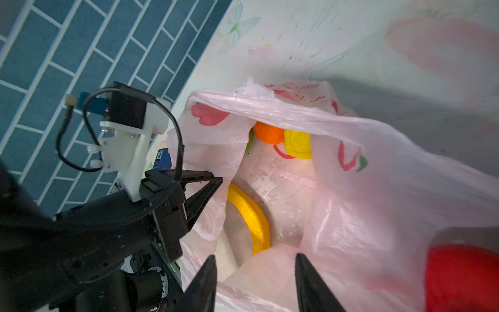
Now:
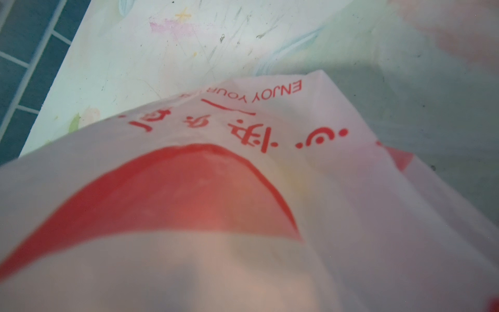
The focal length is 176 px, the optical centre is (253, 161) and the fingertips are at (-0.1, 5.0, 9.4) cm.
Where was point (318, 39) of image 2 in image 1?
[344, 57]
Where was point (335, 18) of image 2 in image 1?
[355, 46]
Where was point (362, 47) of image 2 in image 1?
[368, 61]
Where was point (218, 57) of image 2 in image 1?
[288, 67]
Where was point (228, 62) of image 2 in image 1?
[293, 69]
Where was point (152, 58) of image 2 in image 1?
[248, 68]
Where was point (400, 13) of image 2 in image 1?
[390, 44]
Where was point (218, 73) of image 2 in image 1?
[287, 75]
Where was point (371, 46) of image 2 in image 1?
[372, 61]
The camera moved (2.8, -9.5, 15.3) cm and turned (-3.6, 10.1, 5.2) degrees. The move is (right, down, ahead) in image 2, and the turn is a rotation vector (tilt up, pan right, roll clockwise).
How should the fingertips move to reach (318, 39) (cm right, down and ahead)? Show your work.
Match in image 1: (344, 57)
Lens distortion: small, but non-square pixels can throw off triangulation
Depth ≈ 15.7 cm
Right of the camera ≈ 5.8 cm
Down from the camera ≈ -10.3 cm
Offset = (right, down, depth) - fingertips = (5.8, -10.3, 15.7) - (-0.1, 5.0, 9.4) = (5.9, -15.3, 6.3) cm
Would closing now pinch that exact spot? no
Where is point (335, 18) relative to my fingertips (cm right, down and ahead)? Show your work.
Match in image 1: (355, 46)
Lens distortion: small
Without the rotation = (355, 46) rotated by (3.6, -10.1, -5.2) degrees = (310, 32)
Shift in x = 310 - 335 = -25 px
Pixels from centre = 310 - 253 = 57 px
Depth = (focal length · move right - pixels from centre · move ahead) / shift = (176 · 2.8 - 57 · 15.3) / (-25) = (492.8 - 872.1) / (-25) = -379.3 / (-25) = 15.2 cm
Right of the camera ≈ 7.1 cm
Down from the camera ≈ -11.6 cm
Offset = (right, down, depth) - fingertips = (7.1, -11.6, 15.2) - (-0.1, 5.0, 9.4) = (7.2, -16.6, 5.8) cm
Would closing now pinch that exact spot? no
